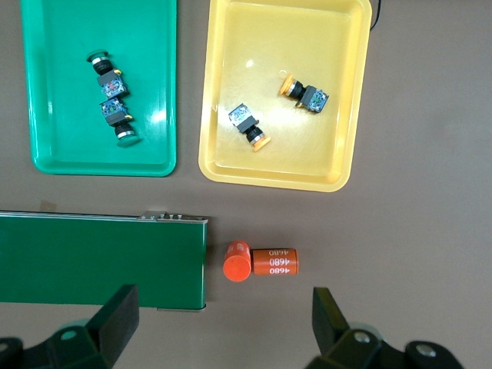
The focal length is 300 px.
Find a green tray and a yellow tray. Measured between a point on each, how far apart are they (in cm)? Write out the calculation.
Green tray: pixel (74, 141), depth ~ 53.5 cm
Yellow tray: pixel (262, 40), depth ~ 51.4 cm
Gap across the image ~ 38.2 cm
Depth gap = 53.5 - 51.4 = 2.1 cm
Distance = sqrt(gap across the image**2 + depth gap**2) = sqrt(38.2**2 + 2.1**2) = 38.3 cm
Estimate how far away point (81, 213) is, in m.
0.552
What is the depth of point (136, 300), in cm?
14.8
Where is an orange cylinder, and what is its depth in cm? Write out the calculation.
Location: (272, 261)
Opposite edges: (275, 249), (275, 274)
Span in pixels = 274 - 249 = 25 px
Physical span ~ 4.4 cm
Depth = focal length * physical span / span in pixels = 300 * 4.4 / 25 = 52.8 cm
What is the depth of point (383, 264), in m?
0.569
